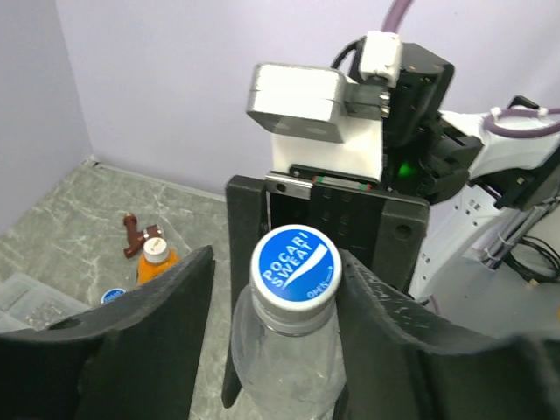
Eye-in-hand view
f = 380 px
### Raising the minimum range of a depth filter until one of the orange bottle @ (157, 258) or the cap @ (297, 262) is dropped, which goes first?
the cap

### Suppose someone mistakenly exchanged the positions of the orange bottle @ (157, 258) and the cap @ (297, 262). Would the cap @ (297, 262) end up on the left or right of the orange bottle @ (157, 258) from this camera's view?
left

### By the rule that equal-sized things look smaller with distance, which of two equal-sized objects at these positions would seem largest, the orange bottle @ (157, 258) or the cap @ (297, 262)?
the cap

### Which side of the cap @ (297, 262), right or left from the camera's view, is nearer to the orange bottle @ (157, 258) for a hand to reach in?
left

